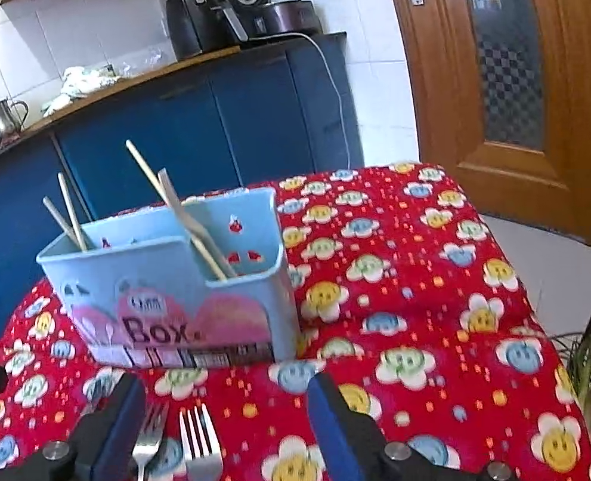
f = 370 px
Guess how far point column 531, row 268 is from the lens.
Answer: 1126 mm.
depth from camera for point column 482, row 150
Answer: 1316 mm.
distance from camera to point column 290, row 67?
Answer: 1211 mm.
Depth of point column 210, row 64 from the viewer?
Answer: 947 mm.
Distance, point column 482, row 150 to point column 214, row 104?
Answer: 1035 mm.
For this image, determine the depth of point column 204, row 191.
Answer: 1019 mm.
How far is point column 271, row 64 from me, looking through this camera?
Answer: 1133 mm.
